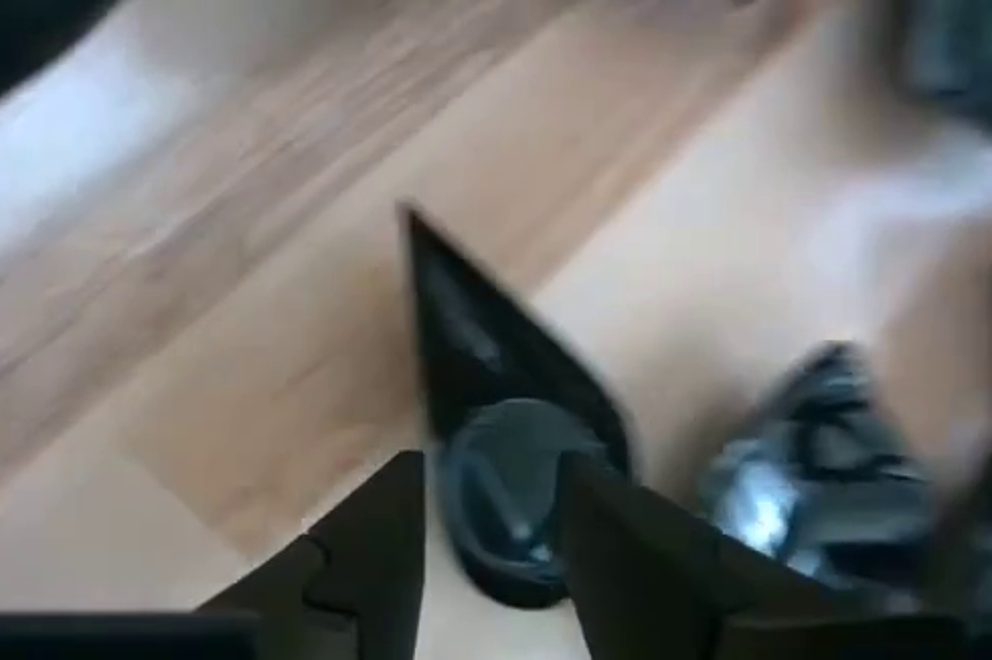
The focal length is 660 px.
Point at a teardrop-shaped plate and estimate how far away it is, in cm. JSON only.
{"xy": [490, 438], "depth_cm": 13.8}
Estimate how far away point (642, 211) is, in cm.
16.6
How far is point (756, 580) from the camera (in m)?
0.064
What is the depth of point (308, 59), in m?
0.134
